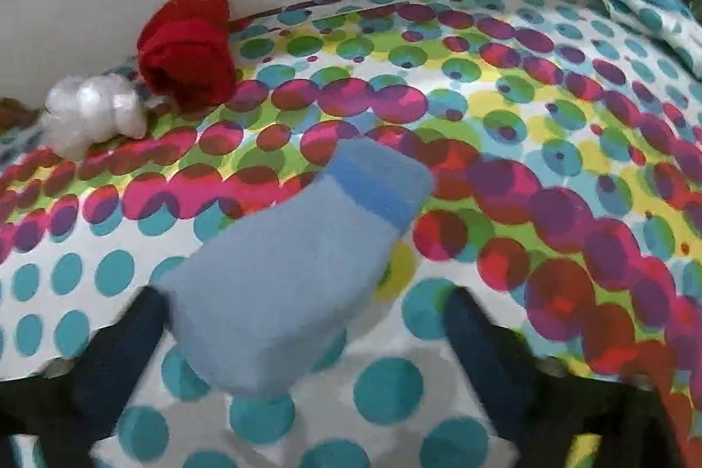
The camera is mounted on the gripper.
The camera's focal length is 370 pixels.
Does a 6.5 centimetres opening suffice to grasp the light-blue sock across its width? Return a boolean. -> true
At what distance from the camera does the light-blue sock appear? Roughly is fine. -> Roughly 9 centimetres from the viewpoint.
